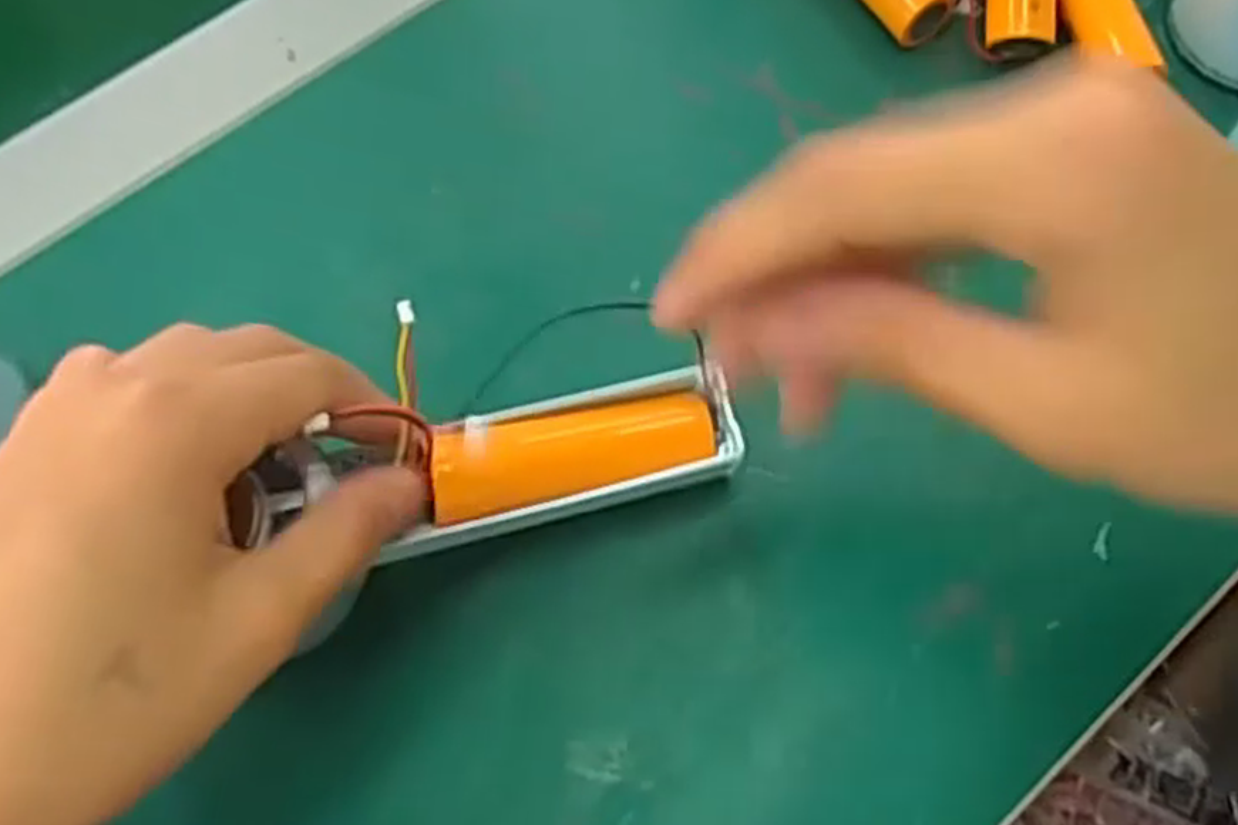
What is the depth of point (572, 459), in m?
0.264
